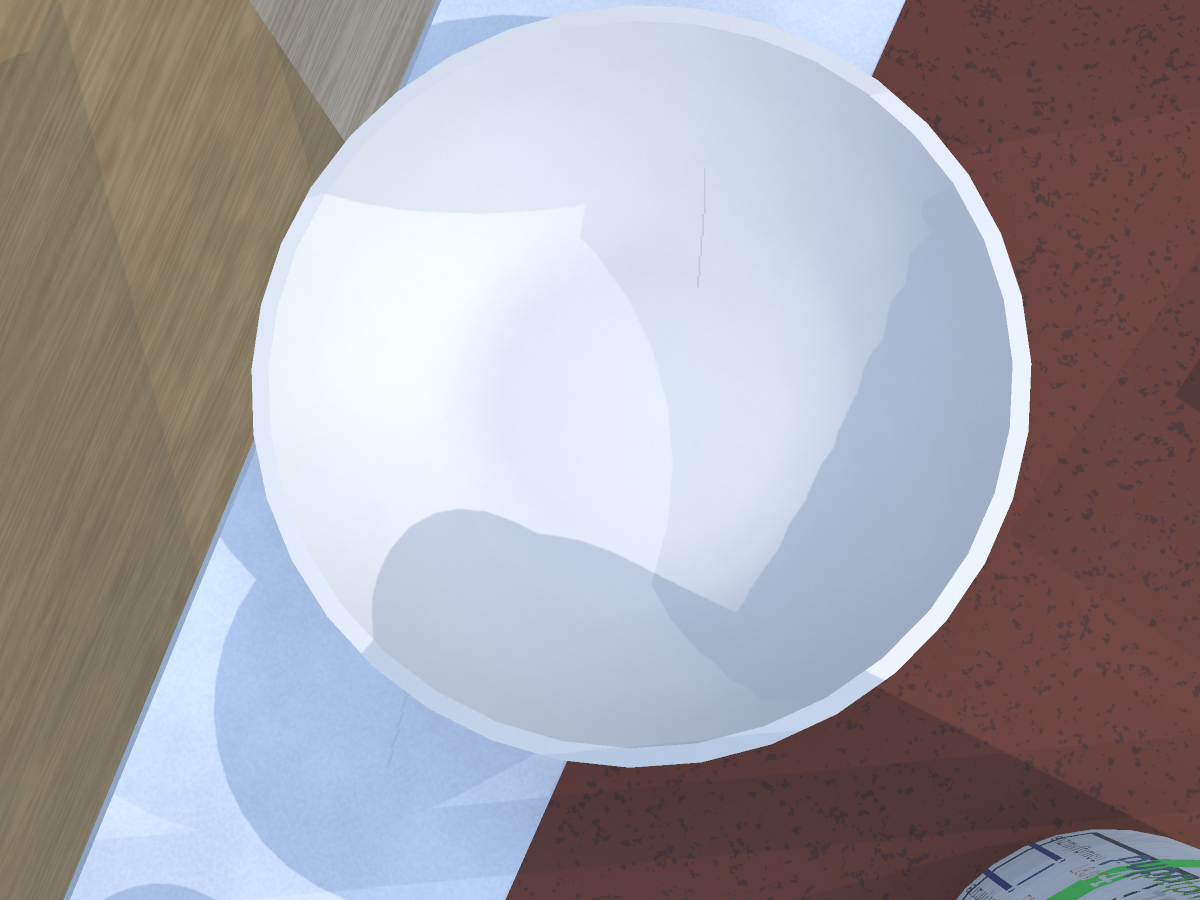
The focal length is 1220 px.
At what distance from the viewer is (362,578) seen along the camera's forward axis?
210 millimetres

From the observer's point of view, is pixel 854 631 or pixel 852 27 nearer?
pixel 854 631

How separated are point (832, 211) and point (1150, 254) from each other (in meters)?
0.064

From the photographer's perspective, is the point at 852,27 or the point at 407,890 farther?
the point at 852,27

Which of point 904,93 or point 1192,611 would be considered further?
point 904,93

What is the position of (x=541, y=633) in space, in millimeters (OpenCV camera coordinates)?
(-11, 33, 219)

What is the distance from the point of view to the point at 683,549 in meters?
0.228

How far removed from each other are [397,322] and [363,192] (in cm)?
2.5

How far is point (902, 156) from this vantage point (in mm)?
212

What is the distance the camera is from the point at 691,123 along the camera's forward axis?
0.750 ft

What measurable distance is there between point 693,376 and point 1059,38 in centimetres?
10.1

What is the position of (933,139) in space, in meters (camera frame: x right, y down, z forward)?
(0.057, -0.053, 0.207)

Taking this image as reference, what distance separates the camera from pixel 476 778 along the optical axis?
0.228 metres

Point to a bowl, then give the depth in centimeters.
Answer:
(641, 386), 23.4 centimeters

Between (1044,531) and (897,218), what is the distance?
6.5 cm

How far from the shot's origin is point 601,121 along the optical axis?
9.04 inches

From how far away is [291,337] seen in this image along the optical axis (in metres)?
0.214

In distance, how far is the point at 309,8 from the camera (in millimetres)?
1156
